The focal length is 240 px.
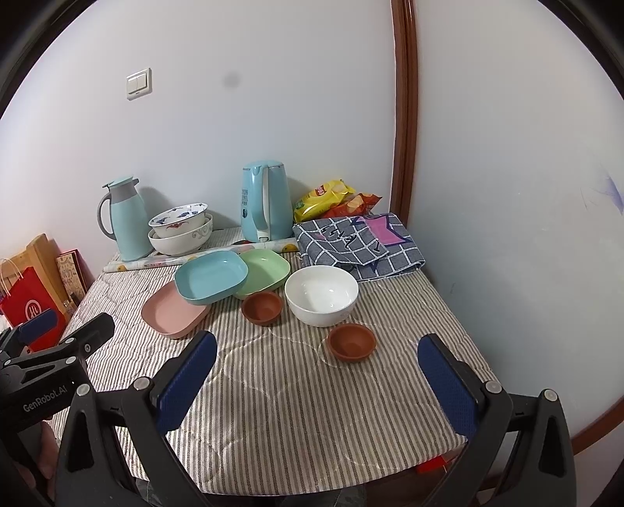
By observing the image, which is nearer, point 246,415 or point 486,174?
point 246,415

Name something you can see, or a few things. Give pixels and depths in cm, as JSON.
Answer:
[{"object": "white bowl", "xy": [321, 294], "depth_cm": 43.9}, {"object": "plates", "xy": [212, 277], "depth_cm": 45.8}]

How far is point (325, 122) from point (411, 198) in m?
0.37

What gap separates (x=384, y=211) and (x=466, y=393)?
808 mm

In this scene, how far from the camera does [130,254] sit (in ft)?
1.81

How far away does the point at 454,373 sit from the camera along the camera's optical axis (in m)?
0.07

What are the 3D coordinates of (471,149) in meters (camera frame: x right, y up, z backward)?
(0.347, 0.260, -0.412)

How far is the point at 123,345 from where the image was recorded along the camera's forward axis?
0.33 m

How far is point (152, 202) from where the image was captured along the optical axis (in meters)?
0.63

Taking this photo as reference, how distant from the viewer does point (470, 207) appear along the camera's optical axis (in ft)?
1.52

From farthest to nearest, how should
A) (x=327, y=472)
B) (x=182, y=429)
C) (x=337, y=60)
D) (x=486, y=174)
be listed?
1. (x=337, y=60)
2. (x=486, y=174)
3. (x=182, y=429)
4. (x=327, y=472)

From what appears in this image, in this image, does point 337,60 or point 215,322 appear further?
point 337,60

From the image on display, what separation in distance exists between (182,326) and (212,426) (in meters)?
0.20

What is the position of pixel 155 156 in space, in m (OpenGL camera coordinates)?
(-0.496, 0.335, -0.558)

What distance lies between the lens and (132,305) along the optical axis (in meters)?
0.42

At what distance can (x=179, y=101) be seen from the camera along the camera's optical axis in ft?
1.61

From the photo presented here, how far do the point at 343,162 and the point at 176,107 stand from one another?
0.55m

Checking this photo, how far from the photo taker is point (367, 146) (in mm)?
677
